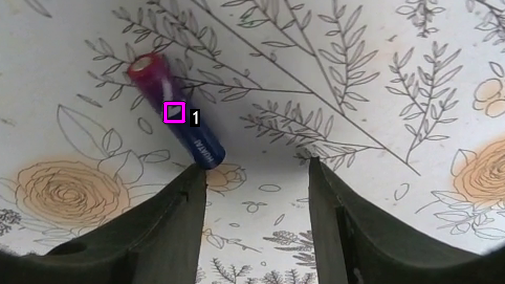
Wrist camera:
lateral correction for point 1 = Left
